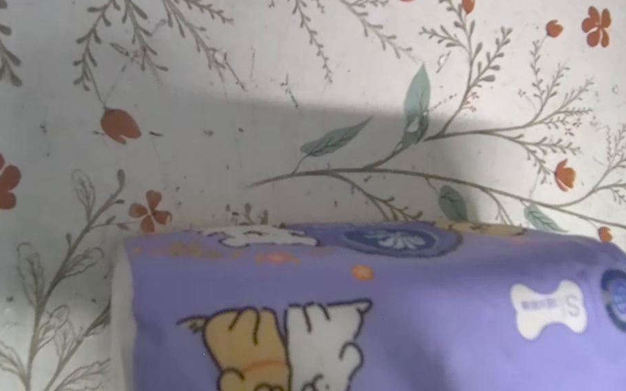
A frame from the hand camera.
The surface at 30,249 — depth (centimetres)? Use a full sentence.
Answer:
The camera sees the surface at 30,249 at a depth of 12.1 centimetres.
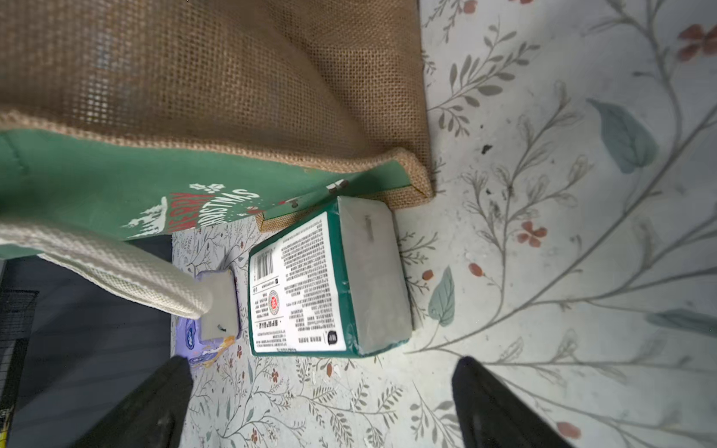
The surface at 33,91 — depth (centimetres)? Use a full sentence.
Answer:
The camera sees the surface at 33,91 at a depth of 7.5 centimetres.
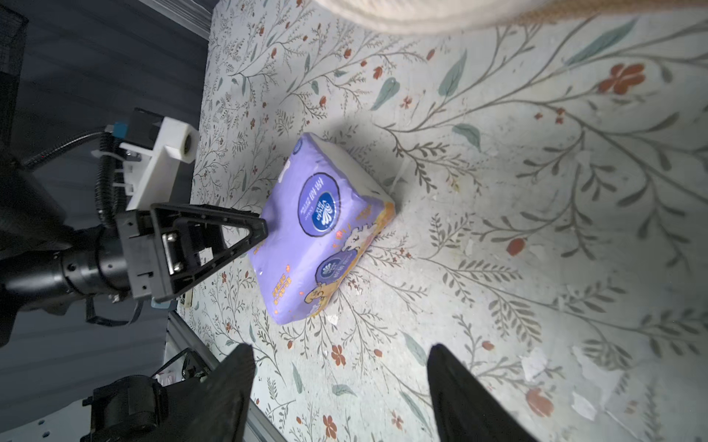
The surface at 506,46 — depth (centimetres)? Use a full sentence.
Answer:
The camera sees the surface at 506,46 at a depth of 16.4 centimetres.
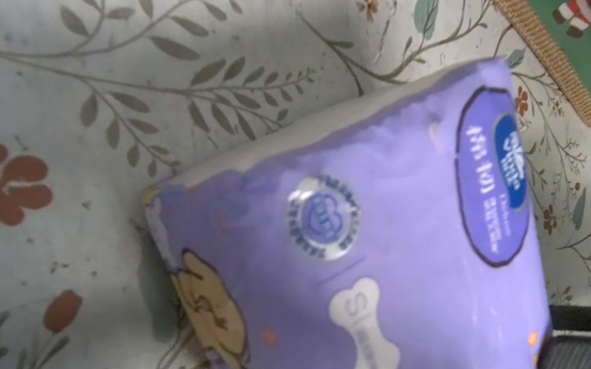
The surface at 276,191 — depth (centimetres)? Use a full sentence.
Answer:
The camera sees the surface at 276,191 at a depth of 8.4 centimetres.
